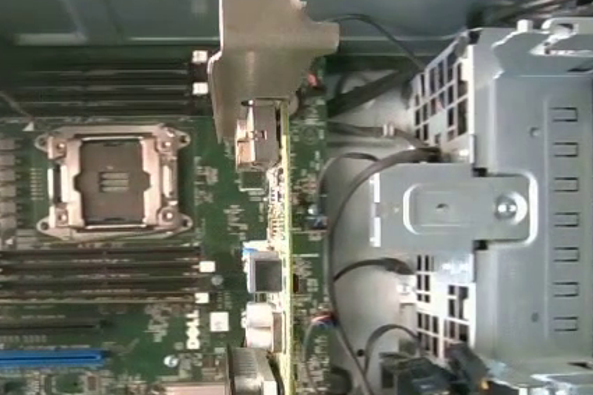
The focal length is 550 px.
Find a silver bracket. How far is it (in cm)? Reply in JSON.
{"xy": [431, 207], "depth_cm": 29.3}
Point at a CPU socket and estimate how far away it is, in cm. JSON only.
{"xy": [112, 172], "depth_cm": 36.4}
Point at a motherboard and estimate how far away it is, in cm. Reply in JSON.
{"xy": [84, 249], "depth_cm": 36.4}
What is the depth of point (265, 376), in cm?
14.0
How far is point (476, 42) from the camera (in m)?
0.295
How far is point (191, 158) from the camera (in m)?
0.367
